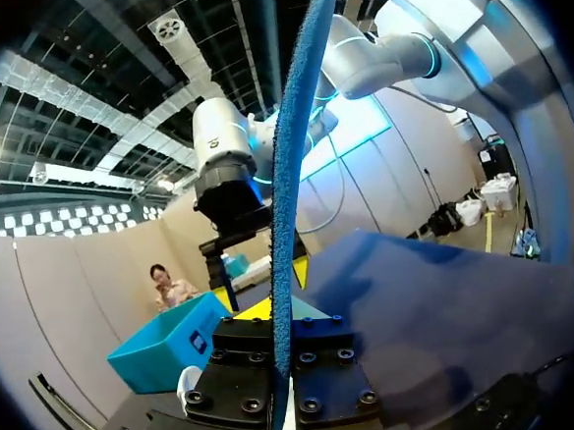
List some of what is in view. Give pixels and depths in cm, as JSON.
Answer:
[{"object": "insole", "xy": [292, 165], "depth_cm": 5.9}]

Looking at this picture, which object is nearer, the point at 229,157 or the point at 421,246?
the point at 229,157

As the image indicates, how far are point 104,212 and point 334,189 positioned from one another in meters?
6.786

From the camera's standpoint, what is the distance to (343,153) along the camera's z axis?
1.574 m

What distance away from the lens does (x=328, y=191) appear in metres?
2.160

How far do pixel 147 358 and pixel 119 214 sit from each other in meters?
7.335

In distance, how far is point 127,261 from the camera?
5.910 ft

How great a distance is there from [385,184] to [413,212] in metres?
0.469

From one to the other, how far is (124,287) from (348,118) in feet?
8.846

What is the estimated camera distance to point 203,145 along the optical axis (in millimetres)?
293

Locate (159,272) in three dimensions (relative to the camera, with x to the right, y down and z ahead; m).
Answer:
(-1.275, 0.574, 1.749)

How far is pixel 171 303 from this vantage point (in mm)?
1609

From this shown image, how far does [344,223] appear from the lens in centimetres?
216.4

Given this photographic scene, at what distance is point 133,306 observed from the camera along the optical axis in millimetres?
1563

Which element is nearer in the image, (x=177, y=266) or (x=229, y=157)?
(x=229, y=157)

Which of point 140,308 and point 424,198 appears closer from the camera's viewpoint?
point 140,308

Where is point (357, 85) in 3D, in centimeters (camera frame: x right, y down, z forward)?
(12.5, -22.8, 30.1)

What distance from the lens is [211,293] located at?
25.79 inches
